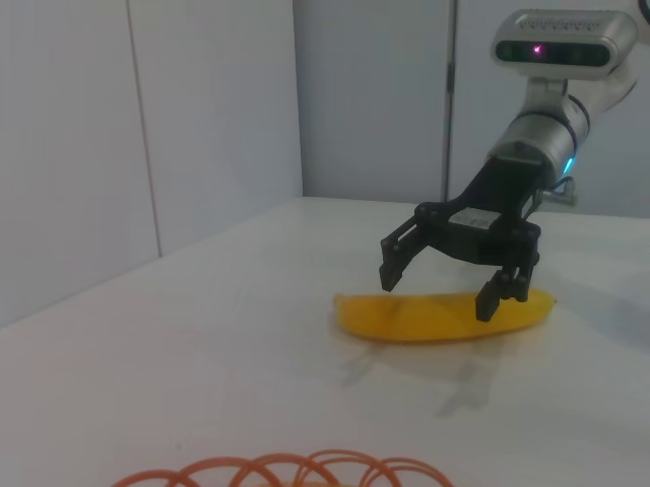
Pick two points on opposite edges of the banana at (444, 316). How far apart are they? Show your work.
True size ≈ 17.5 cm
Endpoints: (338, 320), (549, 313)
Size in the image = √((549 − 338)² + (320 − 313)²) = 211 px
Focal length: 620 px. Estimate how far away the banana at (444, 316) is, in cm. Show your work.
Distance = focal length × true size / size in the image = 620 × 17.5 / 211 = 51.4 cm
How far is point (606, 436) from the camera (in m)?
0.368
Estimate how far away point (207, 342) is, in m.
0.508
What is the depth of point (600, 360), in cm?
45.4
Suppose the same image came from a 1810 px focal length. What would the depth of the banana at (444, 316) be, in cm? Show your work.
Distance = focal length × true size / size in the image = 1810 × 17.5 / 211 = 150.1 cm
